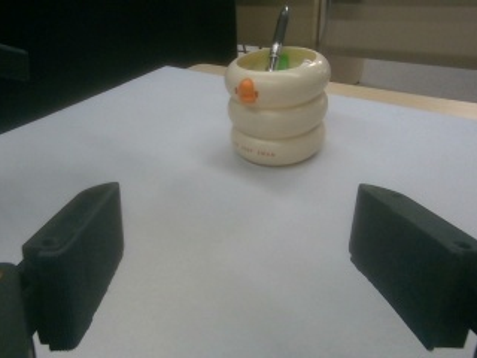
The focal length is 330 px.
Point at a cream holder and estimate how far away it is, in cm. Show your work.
Position in the image: (278, 102)
Edges: (228, 106), (327, 106)
Span in pixels = 327 − 228 = 99 px
Actual span ≈ 9.6 cm
Depth = focal length × actual span / span in pixels = 330 × 9.6 / 99 = 32.0 cm
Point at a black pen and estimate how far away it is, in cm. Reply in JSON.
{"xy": [282, 20], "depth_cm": 35.0}
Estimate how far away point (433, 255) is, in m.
0.069
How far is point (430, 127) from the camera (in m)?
0.366
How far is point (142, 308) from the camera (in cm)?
22.4
